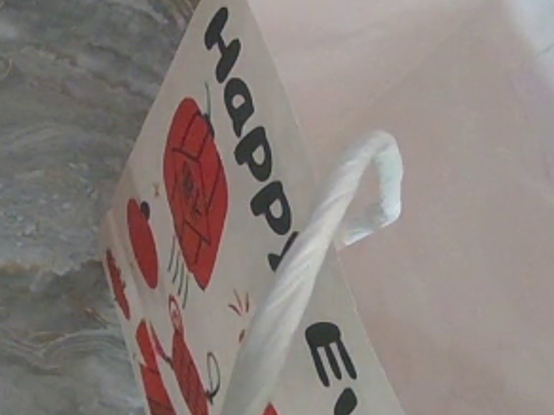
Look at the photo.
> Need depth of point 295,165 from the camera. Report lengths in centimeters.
It's roughly 15.9 centimeters from the lens.
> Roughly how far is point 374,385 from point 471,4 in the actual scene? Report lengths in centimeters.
Approximately 13.8 centimeters.
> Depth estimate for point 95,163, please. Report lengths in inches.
The camera is 16.1 inches from point 95,163.
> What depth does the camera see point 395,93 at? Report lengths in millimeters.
That's 271 millimeters.
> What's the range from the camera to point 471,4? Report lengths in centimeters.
Its depth is about 23.4 centimeters.
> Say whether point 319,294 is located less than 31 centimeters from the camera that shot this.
yes
